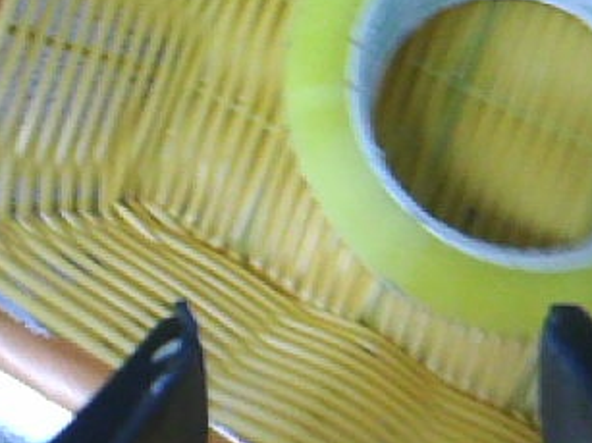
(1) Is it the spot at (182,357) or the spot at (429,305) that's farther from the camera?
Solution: The spot at (429,305)
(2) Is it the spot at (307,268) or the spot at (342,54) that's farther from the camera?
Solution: The spot at (307,268)
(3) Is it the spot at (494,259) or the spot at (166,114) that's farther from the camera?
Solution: The spot at (166,114)
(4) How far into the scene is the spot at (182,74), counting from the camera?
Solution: 10.4 inches
